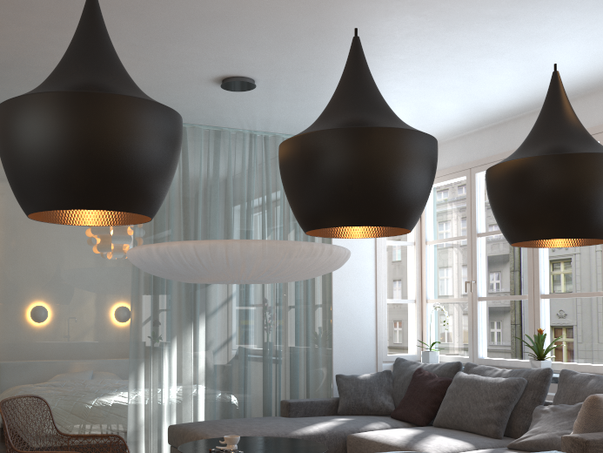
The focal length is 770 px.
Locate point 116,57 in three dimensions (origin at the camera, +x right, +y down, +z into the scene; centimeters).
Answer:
(-41, -37, 172)

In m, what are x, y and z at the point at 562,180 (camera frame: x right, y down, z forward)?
(0.71, -0.12, 2.18)

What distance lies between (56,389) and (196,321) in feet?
3.97

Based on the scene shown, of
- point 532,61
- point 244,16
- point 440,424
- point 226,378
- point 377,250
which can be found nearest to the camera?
point 244,16

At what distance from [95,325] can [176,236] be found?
96cm

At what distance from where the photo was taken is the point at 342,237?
84.9 inches

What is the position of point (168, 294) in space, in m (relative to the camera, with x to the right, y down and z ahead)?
(-1.05, 0.54, 6.01)

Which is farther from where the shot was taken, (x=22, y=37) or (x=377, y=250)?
(x=377, y=250)

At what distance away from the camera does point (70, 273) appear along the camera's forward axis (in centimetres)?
567

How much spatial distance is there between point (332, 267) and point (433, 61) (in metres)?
1.41

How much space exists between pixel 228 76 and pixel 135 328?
2081 millimetres

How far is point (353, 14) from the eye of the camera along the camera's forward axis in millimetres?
4164

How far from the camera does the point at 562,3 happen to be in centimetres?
410

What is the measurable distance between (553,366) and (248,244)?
8.83ft

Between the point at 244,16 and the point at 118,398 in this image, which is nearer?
the point at 244,16

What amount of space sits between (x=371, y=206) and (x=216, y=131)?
4643mm

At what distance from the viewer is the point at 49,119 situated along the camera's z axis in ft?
4.99

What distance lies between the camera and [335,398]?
20.5ft

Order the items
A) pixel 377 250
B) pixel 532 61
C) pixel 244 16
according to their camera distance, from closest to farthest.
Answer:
pixel 244 16, pixel 532 61, pixel 377 250

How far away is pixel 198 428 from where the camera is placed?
5.37 meters

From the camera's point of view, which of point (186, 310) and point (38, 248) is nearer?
point (38, 248)

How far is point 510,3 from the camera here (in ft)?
13.4

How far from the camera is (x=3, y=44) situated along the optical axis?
445 centimetres
